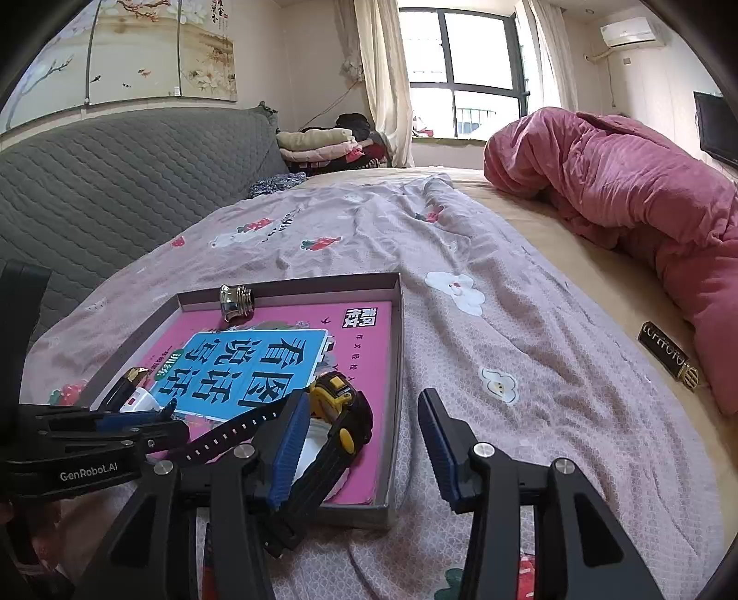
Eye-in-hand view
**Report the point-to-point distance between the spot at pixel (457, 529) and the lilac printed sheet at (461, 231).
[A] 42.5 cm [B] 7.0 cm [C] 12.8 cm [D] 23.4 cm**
[A] 42.5 cm

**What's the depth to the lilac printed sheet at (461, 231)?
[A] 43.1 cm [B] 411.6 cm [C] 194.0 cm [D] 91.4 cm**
[A] 43.1 cm

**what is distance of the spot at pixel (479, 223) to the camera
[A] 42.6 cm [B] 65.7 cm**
[A] 42.6 cm

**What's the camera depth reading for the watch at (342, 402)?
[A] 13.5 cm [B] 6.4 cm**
[A] 13.5 cm

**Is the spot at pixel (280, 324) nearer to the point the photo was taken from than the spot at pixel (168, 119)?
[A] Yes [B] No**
[A] Yes

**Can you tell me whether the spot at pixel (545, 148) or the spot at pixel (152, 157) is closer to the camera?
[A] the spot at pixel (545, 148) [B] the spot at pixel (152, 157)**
[A] the spot at pixel (545, 148)

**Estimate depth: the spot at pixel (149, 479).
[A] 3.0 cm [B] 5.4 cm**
[B] 5.4 cm

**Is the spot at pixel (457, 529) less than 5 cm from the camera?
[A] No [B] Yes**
[A] No

